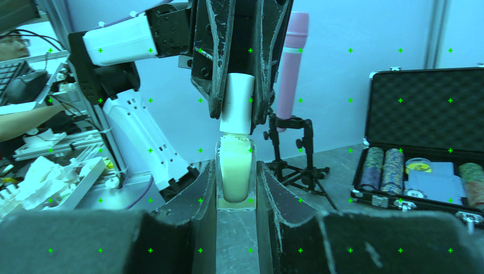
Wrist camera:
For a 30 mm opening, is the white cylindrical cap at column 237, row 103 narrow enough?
Yes
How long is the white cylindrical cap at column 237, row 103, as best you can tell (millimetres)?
Somewhere around 30 mm.
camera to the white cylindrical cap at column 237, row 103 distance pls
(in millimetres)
I'd estimate 124 mm.
